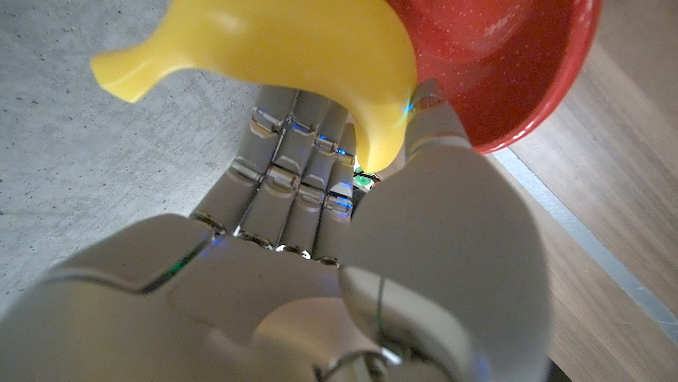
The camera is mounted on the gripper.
> Checking: how far is the surface at (559,278) from my camera right now (mm)? Digits only.
265
> Say the depth of the surface at (510,98). I need it in mm. Digits only.
126
> Depth check: is the surface at (157,131) in front of the surface at (570,308) from the camera's point of view? Return a boolean.
false
